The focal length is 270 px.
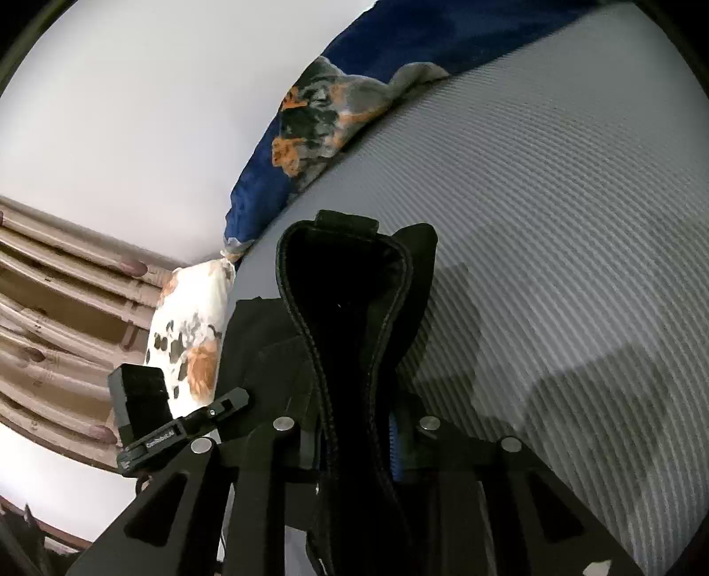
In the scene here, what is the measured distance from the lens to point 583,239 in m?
0.10

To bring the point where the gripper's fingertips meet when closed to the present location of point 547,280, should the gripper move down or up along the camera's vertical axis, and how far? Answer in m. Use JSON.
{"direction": "up", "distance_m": 0.047}

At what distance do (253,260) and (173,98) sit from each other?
1.345 feet

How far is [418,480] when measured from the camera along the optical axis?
0.208 feet

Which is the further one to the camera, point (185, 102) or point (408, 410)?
point (185, 102)

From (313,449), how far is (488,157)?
21.4cm

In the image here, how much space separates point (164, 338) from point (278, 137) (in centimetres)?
70.6

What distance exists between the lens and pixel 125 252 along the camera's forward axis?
33.08 inches

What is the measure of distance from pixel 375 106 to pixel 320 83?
7.9 centimetres

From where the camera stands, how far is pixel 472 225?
0.17 meters

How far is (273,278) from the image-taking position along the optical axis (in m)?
0.44

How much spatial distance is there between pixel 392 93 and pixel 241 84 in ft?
0.89

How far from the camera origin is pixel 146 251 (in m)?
0.91

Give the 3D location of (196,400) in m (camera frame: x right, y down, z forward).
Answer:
(-0.406, 0.261, 0.595)

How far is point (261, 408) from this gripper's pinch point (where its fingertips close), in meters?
0.14

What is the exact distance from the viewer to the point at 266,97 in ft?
1.16

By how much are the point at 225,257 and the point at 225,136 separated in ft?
1.23

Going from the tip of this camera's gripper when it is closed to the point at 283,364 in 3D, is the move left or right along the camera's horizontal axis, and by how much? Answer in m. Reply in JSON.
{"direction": "left", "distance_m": 0.060}

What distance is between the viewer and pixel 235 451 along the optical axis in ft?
0.23

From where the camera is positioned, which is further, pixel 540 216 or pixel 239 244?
pixel 239 244

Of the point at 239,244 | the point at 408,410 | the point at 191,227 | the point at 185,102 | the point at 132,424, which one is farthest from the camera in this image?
the point at 191,227

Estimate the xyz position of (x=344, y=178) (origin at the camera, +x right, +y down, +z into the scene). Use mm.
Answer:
(-12, -166, 347)

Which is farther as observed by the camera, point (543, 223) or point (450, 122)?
point (450, 122)

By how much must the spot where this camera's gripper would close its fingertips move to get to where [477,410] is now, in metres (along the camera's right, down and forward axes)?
(0.067, 0.024, 0.001)

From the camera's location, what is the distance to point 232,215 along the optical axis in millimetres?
543

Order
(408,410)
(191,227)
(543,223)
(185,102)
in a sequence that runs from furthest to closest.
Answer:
1. (191,227)
2. (185,102)
3. (543,223)
4. (408,410)

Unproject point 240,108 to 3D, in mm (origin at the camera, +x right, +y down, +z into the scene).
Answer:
(-202, -344, 371)
